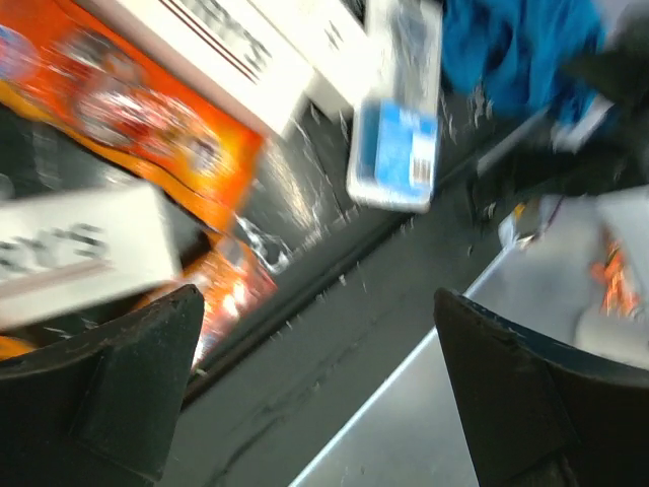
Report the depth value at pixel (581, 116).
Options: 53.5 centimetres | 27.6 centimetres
53.5 centimetres
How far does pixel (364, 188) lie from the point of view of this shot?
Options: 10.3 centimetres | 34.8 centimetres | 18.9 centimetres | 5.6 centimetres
34.8 centimetres
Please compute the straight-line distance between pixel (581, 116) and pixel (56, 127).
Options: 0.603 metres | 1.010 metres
0.603 metres
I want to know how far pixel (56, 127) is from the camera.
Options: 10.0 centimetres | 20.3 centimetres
20.3 centimetres
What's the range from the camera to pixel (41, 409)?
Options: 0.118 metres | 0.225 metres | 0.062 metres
0.062 metres
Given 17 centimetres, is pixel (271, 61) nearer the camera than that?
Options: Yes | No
No
